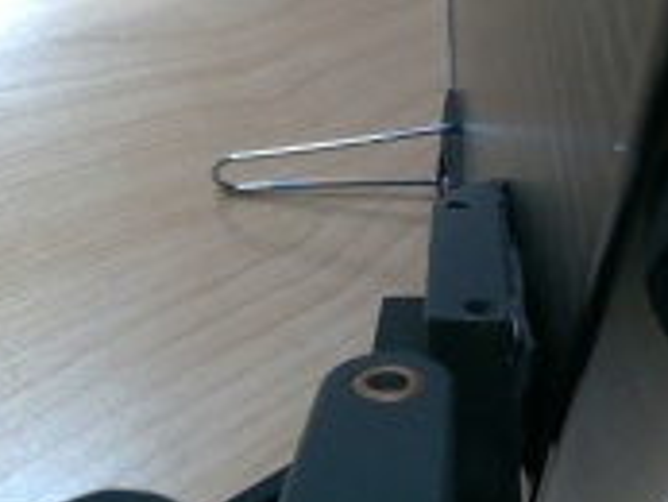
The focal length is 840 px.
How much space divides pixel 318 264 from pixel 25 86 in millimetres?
100

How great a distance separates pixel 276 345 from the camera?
22.9 cm

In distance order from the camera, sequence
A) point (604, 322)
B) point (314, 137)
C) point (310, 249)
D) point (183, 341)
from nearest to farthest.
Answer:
point (604, 322) < point (183, 341) < point (310, 249) < point (314, 137)

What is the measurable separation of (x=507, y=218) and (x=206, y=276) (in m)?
0.14

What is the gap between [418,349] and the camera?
8.8 centimetres

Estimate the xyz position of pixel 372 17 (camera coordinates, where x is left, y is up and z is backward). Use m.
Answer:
(-0.015, 0.087, -0.313)

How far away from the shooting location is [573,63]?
0.07m

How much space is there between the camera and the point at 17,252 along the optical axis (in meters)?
0.23

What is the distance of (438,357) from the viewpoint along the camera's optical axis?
0.08 meters

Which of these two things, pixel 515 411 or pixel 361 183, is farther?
pixel 361 183

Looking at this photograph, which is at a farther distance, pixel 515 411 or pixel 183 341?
pixel 183 341

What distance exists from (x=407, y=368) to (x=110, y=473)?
0.14m

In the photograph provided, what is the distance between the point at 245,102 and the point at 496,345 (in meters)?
0.21

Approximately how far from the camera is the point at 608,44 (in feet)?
0.20

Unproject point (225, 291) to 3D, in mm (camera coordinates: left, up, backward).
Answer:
(28, -11, -235)

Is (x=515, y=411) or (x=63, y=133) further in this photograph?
(x=63, y=133)

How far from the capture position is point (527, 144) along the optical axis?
97 millimetres

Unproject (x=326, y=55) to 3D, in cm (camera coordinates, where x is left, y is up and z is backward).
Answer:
(0.2, 6.8, -29.6)

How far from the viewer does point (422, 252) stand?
25.7cm

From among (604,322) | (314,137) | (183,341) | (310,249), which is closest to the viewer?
(604,322)

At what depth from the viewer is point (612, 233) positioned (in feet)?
0.19

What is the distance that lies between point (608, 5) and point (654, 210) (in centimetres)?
1.6

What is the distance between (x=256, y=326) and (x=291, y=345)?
0.42 inches
